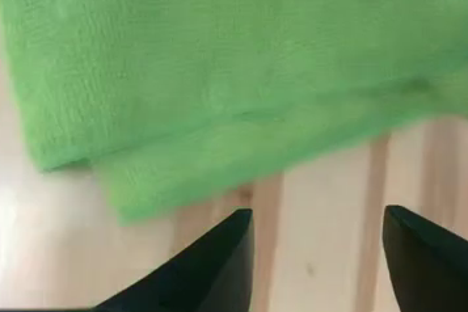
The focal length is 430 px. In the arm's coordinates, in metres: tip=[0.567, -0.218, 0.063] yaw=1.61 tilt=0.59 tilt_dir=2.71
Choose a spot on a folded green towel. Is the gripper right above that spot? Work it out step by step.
Folded green towel: at (262, 30)
Where the gripper would land: (265, 226)
Gap right in the picture ≈ -0.005 m
Gap up in the picture ≈ 0.069 m
Picture right, in the arm's axes = (cos(yaw), sin(yaw)) = (cos(1.61), sin(1.61)) = (-0.039, 0.999)
Picture up, in the arm's axes = (-sin(yaw), cos(yaw)) = (-0.999, -0.039)
Move = gap right × picture right + gap up × picture up = -0.005 × (-0.039, 0.999) + 0.069 × (-0.999, -0.039) = (-0.069, -0.008) m
Goal = tip + move = (0.567, -0.218) + (-0.069, -0.008) = (0.498, -0.226) m
Length of the move = √((-0.069)² + (-0.008)²) = 0.069 m
Lined up (within 0.02 m)? 0.069 ≥ 0.02, so no
